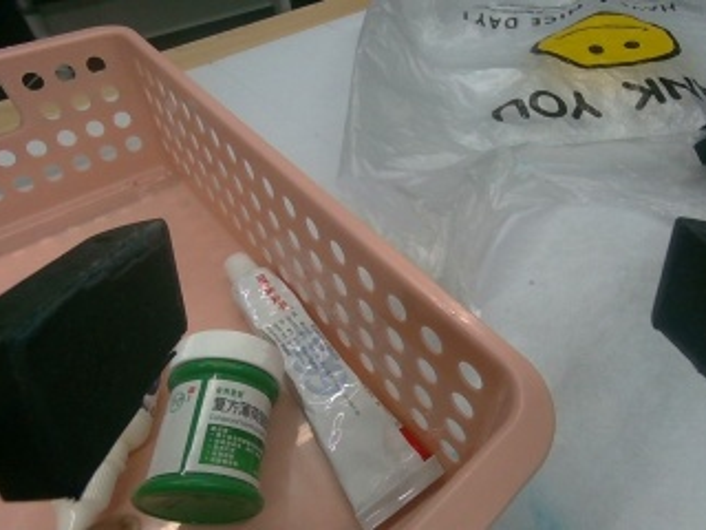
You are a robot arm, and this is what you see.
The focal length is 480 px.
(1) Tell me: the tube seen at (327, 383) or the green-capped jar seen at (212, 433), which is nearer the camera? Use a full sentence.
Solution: From the camera's viewpoint, the closer of the tube seen at (327, 383) and the green-capped jar seen at (212, 433) is the green-capped jar.
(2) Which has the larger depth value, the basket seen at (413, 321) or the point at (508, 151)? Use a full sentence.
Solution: As for the basket seen at (413, 321) and the point at (508, 151), the farther away is the point at (508, 151).
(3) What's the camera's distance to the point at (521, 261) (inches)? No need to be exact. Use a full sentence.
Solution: From the lens, the point at (521, 261) is about 9 inches away.
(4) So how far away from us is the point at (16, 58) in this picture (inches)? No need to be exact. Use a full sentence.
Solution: The distance from the camera to the point at (16, 58) is 10 inches.
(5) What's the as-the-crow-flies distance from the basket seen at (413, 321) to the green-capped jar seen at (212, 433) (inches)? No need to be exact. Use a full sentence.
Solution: The direct distance between the basket seen at (413, 321) and the green-capped jar seen at (212, 433) works out to 3 inches.
